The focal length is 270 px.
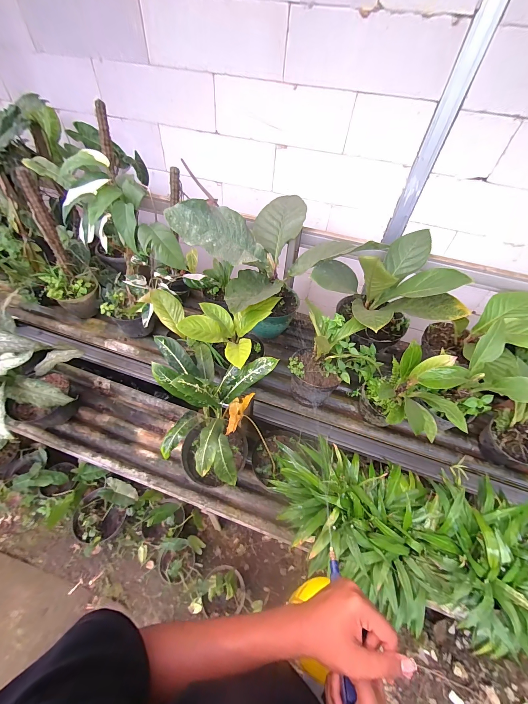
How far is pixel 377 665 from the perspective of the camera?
1.008 feet

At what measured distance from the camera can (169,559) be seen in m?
1.201

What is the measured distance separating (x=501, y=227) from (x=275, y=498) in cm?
152.9

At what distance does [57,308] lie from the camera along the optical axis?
127.4cm

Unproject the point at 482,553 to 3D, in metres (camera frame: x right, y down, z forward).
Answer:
(0.605, 0.558, 0.754)

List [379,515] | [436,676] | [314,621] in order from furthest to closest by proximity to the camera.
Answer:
[436,676] > [379,515] > [314,621]

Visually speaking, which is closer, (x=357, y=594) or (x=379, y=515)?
(x=357, y=594)

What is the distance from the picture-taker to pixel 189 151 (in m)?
1.447

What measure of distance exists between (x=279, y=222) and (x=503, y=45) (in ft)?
2.914

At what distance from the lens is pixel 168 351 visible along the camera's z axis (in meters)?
0.823

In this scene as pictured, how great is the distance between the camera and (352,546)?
0.773 metres

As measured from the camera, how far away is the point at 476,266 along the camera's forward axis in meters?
1.008

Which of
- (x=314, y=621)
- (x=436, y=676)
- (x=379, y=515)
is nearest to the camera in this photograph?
(x=314, y=621)

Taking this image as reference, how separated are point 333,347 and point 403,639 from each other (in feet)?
4.455

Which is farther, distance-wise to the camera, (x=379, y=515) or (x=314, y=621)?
(x=379, y=515)

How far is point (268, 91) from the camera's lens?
117.6 cm

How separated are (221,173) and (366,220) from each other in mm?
810

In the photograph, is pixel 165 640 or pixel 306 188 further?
pixel 306 188

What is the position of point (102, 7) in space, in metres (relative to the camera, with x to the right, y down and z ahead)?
(-0.703, -1.497, 1.186)

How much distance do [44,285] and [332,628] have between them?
1444 mm

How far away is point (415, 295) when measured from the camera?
2.875ft

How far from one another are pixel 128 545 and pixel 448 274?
1706 mm

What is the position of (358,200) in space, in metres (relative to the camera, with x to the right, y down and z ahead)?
(0.464, -0.742, 1.335)
